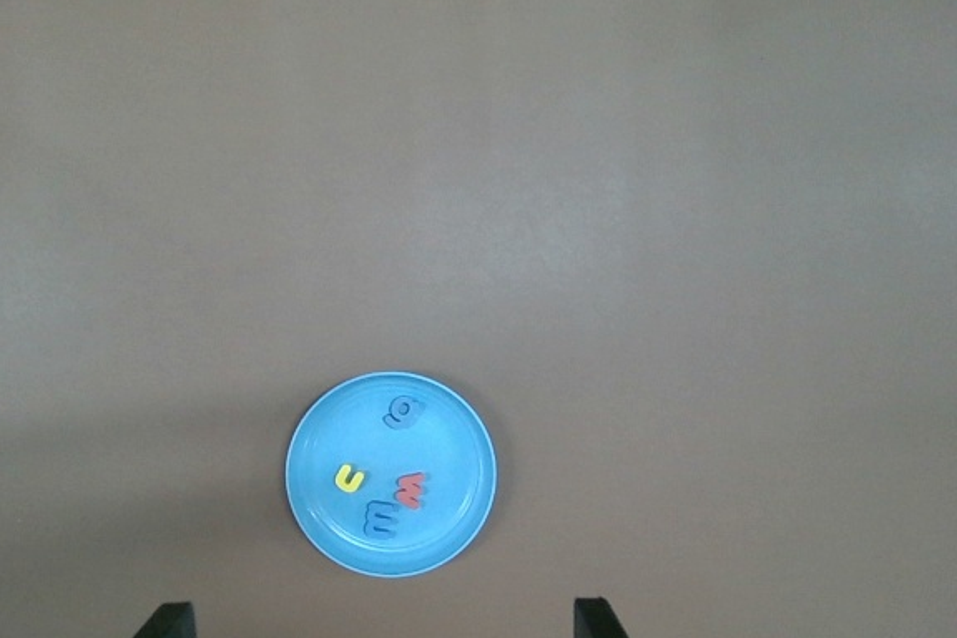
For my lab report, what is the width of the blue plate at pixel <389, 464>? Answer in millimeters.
Close to 197 mm.
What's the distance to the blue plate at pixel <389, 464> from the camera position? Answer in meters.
Somewhere near 0.623 m.
